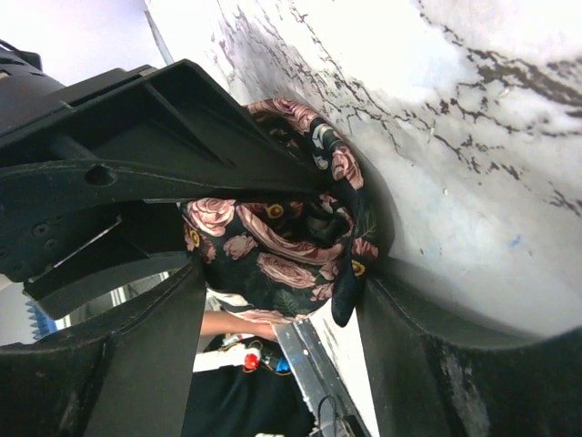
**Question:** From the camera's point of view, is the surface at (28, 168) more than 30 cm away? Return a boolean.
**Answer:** False

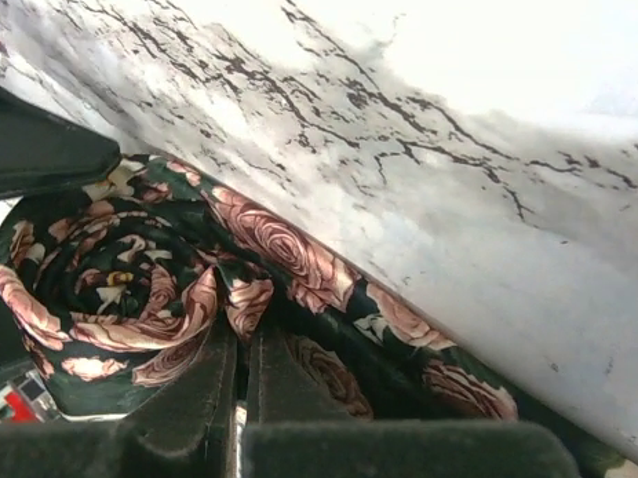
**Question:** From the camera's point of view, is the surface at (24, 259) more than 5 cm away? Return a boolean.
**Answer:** True

